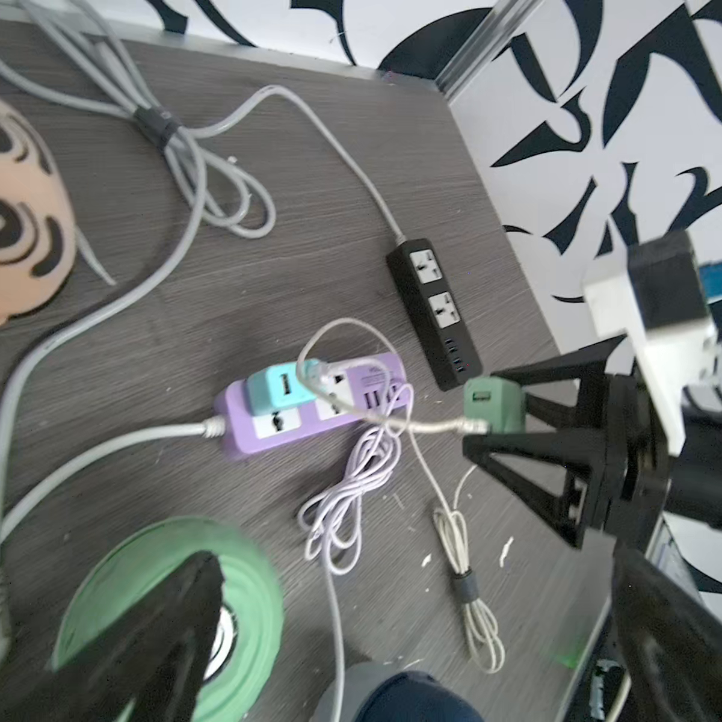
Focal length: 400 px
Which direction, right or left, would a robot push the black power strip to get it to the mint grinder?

left

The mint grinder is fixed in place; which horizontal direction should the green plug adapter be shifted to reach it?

left

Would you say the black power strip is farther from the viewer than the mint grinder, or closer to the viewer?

farther

